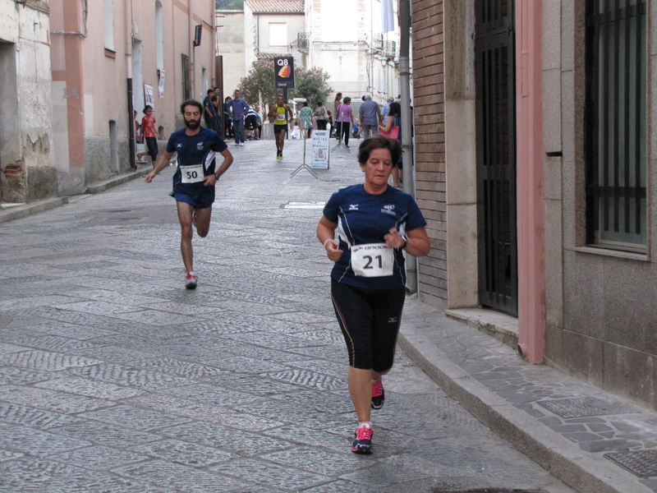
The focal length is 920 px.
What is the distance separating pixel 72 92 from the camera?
19.0m

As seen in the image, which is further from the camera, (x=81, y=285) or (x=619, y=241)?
(x=81, y=285)

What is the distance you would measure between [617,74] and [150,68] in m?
22.9

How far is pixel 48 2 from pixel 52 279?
10.3 metres

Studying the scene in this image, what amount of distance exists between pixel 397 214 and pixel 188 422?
162 cm

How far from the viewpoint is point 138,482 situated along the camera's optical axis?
163 inches

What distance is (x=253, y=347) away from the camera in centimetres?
685

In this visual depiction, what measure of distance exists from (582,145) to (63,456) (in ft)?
11.4

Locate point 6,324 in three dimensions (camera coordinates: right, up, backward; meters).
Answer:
(-2.63, -0.63, -7.55)

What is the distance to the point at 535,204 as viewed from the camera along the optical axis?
237 inches

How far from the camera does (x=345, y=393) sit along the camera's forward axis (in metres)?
5.73

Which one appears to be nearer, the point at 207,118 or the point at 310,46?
the point at 207,118

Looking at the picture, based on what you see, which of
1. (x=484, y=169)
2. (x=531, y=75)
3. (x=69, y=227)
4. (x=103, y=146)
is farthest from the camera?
(x=103, y=146)

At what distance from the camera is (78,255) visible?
1118 centimetres

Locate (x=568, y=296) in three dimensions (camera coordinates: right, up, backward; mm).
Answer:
(1501, -311, -5770)

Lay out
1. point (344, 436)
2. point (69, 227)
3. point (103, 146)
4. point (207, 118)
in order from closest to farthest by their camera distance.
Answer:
point (344, 436) → point (69, 227) → point (103, 146) → point (207, 118)

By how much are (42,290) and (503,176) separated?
4635 millimetres

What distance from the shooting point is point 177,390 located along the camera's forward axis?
5680 millimetres

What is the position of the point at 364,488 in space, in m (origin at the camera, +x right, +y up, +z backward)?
(0.16, -1.09, -4.14)

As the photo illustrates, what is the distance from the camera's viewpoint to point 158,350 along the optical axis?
264 inches

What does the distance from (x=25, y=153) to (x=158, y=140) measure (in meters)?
11.2

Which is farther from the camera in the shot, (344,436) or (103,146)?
(103,146)

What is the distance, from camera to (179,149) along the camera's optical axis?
920 centimetres
